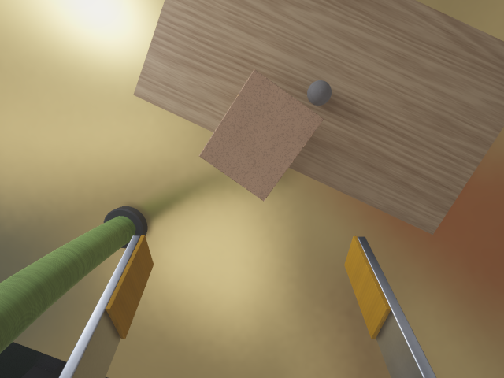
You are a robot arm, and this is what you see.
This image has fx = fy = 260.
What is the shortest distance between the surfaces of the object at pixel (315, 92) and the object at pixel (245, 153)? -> 1.8in
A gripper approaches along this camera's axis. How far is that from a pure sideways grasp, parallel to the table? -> 78 degrees
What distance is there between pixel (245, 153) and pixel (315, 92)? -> 9.8in
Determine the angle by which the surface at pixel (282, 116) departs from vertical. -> 90 degrees
